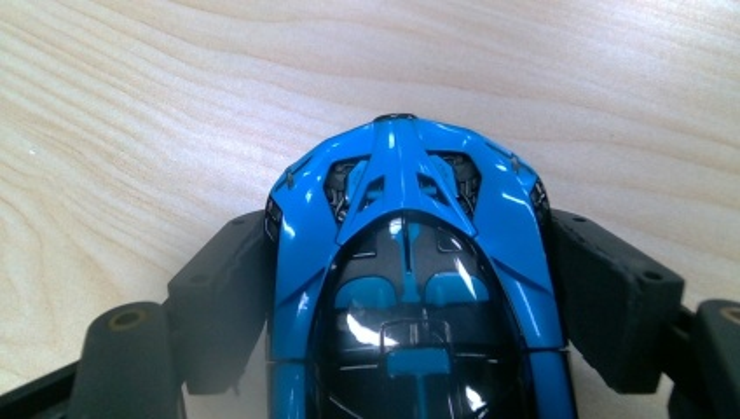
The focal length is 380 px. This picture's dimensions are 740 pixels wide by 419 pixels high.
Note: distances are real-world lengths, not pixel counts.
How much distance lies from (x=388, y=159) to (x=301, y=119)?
0.059 metres

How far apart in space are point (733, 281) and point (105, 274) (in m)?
0.179

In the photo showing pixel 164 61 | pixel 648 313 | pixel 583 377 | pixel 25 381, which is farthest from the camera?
pixel 164 61

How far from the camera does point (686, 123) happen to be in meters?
0.115

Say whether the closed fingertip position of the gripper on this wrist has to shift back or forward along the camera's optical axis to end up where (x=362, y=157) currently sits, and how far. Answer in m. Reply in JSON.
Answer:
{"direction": "back", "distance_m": 0.034}

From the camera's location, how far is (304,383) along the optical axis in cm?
7.0

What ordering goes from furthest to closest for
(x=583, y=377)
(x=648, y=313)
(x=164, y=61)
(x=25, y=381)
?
(x=164, y=61)
(x=25, y=381)
(x=583, y=377)
(x=648, y=313)

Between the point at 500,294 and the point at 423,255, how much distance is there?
0.052 feet

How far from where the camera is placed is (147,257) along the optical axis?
11.6 cm

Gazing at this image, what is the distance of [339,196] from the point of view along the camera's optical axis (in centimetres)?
7.7

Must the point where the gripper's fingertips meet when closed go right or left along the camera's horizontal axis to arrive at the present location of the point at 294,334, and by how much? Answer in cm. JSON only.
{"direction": "left", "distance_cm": 2.3}

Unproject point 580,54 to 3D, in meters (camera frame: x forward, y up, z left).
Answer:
(0.125, 0.051, -0.070)

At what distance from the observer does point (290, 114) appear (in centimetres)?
12.7

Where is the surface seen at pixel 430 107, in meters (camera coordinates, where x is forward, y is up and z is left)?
(0.124, 0.033, -0.020)

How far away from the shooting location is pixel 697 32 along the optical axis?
0.123 meters

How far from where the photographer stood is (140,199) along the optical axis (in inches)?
4.82

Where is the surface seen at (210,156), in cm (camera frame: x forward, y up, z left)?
(12.5, 1.7, 5.2)

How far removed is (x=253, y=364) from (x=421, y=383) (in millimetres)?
44

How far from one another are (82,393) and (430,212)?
59 mm

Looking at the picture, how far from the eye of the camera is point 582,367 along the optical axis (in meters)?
0.087

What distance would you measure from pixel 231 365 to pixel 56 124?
12.2 cm

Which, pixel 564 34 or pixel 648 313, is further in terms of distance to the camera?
pixel 564 34

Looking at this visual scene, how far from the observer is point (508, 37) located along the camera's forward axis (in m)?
0.129

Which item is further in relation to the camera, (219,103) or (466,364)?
(219,103)

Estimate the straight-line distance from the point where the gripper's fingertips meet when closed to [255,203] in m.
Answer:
0.045

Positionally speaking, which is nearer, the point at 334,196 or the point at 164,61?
the point at 334,196

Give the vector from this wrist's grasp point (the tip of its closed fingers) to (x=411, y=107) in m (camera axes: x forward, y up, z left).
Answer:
(0.012, 0.040, -0.005)
